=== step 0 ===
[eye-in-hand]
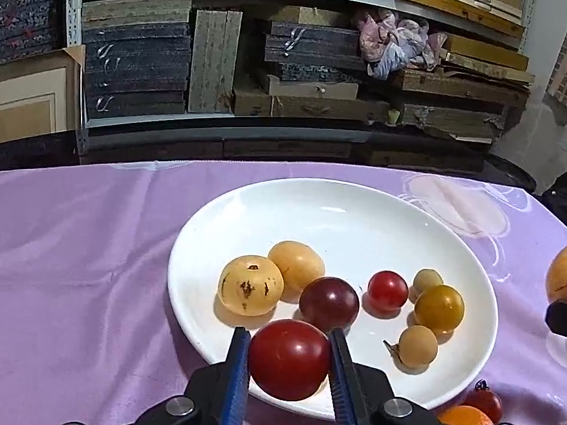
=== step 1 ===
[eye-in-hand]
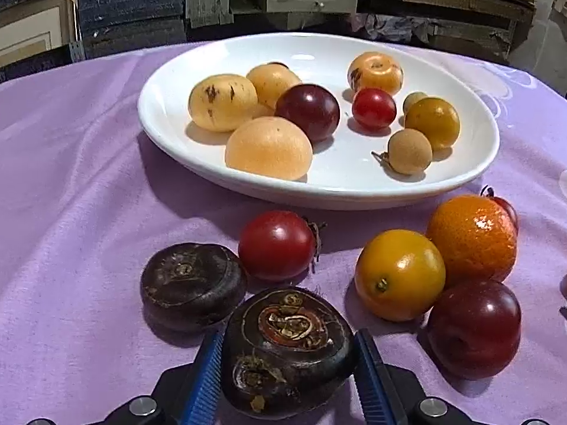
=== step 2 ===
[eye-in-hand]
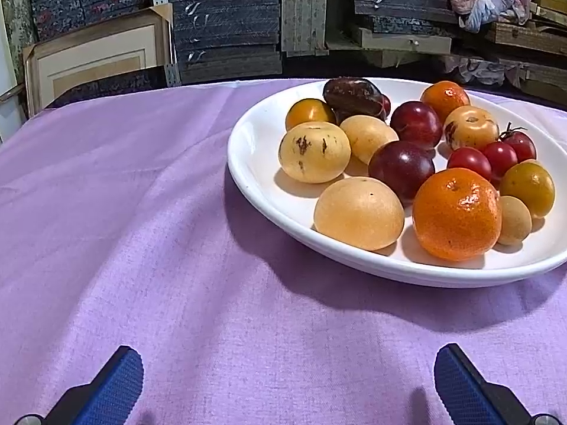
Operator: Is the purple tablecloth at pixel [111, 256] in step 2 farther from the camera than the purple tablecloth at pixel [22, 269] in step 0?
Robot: No.
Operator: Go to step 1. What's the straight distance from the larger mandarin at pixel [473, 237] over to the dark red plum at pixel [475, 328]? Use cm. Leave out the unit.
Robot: 4.3
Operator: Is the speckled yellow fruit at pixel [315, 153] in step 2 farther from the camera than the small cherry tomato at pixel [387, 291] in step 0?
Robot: No.
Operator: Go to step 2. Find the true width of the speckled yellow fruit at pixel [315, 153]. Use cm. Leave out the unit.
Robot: 4.5
